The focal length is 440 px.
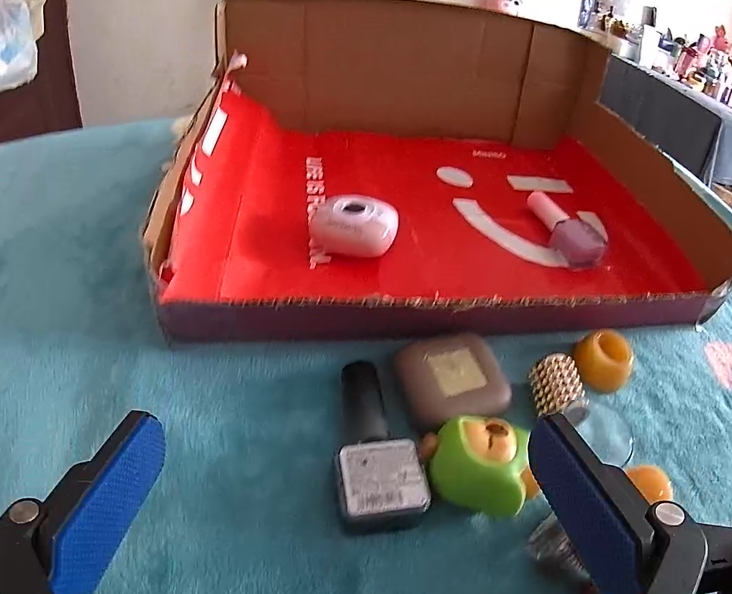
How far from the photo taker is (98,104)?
3.968 ft

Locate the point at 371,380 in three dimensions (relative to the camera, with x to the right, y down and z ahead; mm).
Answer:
(3, 37, 195)

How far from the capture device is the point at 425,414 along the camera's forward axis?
18.5cm

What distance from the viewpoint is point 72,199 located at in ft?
0.99

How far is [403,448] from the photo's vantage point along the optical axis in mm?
165

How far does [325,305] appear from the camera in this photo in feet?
0.62

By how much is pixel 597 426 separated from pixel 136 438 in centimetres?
20.8

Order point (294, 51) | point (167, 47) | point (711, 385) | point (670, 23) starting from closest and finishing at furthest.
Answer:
point (711, 385) → point (294, 51) → point (167, 47) → point (670, 23)

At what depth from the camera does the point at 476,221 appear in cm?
31.5

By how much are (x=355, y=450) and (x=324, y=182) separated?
0.758 ft

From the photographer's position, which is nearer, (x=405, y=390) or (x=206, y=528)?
(x=206, y=528)

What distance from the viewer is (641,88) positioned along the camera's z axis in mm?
1158

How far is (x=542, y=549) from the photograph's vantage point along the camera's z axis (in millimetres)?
142

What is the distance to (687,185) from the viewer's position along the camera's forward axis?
268 mm

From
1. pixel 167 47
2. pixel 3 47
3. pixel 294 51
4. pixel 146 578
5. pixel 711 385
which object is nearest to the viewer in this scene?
pixel 146 578

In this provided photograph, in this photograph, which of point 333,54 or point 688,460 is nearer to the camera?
point 688,460

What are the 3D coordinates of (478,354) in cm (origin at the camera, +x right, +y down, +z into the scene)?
(5.4, 2.7, 20.6)

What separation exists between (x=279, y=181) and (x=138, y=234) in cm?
11.4

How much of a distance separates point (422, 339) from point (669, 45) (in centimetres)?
185.7

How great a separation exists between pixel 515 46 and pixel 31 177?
48.3 cm

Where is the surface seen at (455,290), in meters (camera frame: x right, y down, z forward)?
(0.053, -0.004, 0.259)

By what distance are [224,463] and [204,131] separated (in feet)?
0.73
